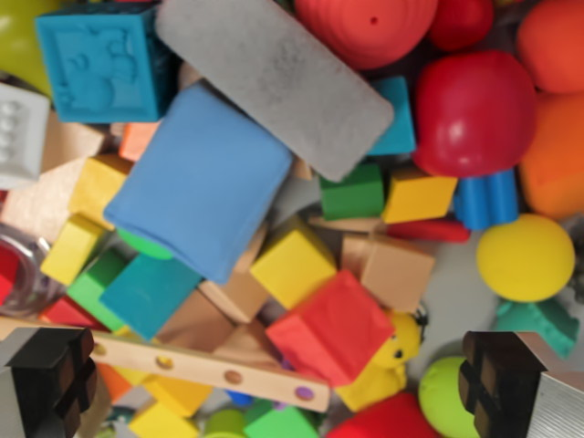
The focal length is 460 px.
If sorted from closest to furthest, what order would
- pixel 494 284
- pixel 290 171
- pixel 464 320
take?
pixel 290 171, pixel 494 284, pixel 464 320

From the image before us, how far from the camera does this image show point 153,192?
0.27 meters

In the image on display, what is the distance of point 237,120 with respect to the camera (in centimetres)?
25.9

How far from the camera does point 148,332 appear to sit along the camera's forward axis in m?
0.32

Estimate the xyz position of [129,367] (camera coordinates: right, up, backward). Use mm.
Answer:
(-122, -105, -333)

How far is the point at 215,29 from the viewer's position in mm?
239

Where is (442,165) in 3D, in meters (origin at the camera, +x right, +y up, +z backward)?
(0.086, 0.033, -0.279)

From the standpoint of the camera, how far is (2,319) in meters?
0.34

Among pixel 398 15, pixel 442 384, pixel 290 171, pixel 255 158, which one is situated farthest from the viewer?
pixel 442 384

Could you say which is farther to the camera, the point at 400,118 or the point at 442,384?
the point at 442,384

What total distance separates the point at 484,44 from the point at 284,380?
0.26m

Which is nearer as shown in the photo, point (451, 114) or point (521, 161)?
point (451, 114)

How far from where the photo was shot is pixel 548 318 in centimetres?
32.2

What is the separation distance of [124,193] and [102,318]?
0.11 m

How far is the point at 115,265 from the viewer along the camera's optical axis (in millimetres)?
345

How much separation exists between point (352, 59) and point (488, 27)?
87 mm

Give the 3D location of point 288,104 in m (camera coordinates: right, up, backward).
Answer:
(-0.005, 0.061, -0.244)

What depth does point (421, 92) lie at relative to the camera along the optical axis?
27.9 cm

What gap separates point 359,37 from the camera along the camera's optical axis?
9.52 inches

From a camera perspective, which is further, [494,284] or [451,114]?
[494,284]

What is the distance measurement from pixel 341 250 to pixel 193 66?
17.8cm

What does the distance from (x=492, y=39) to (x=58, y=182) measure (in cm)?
30.8

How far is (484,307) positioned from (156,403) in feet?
0.91
